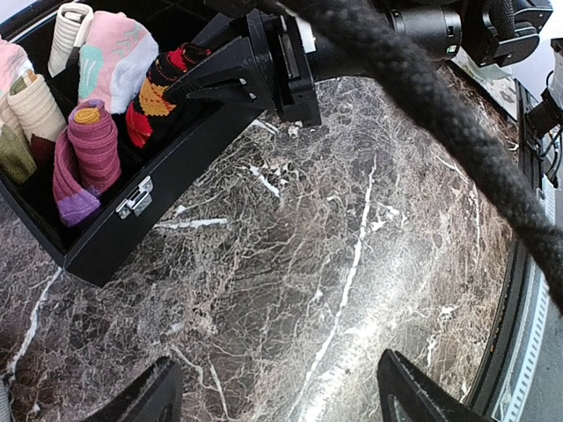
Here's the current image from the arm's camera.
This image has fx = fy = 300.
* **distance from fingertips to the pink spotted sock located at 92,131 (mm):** 169
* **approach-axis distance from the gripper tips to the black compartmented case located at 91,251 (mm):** 76
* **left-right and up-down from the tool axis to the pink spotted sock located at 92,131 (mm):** left 115; up 68
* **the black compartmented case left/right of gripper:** left
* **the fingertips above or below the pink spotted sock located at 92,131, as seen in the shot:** below
